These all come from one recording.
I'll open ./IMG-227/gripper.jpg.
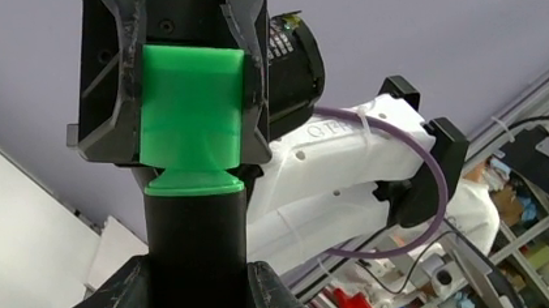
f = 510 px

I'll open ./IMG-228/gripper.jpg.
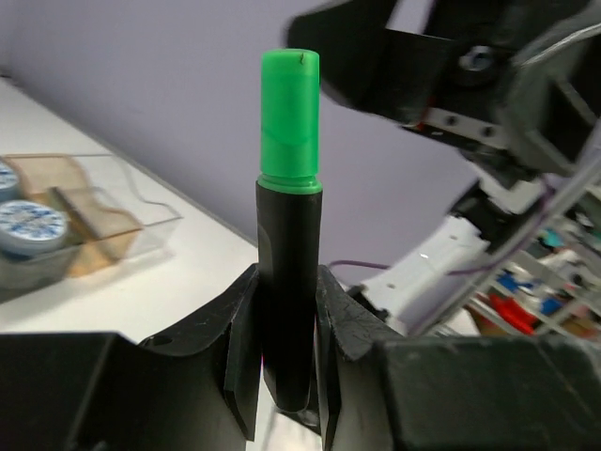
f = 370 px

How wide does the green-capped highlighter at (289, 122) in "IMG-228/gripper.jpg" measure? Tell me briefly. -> Close to 0.018 m.
